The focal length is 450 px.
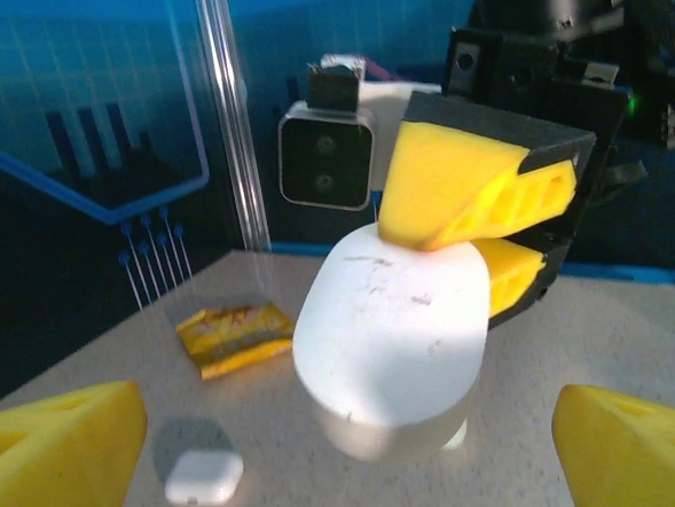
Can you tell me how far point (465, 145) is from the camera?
0.110m

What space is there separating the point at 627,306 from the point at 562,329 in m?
0.097

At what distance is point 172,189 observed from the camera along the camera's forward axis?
28.25 inches

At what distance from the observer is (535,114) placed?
0.150m

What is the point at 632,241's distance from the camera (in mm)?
617

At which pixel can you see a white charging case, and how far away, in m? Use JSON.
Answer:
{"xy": [389, 327], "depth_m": 0.091}

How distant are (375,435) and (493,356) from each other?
0.432m

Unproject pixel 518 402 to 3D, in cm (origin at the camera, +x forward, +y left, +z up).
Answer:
(40.8, -16.6, -13.6)

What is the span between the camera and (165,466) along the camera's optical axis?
0.391 metres

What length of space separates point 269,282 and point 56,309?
290 millimetres

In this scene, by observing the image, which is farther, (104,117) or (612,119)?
(104,117)

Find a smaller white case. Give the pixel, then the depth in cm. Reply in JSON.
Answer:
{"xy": [203, 476], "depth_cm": 35.0}

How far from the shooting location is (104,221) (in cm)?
61.4

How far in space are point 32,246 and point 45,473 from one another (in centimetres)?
56.9

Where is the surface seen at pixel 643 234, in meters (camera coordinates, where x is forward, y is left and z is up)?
(0.607, -0.423, 0.026)

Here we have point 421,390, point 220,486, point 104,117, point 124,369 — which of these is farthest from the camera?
point 104,117

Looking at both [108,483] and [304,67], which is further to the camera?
[304,67]

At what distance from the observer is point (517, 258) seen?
14.2cm

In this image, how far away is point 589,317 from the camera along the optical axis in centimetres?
51.5
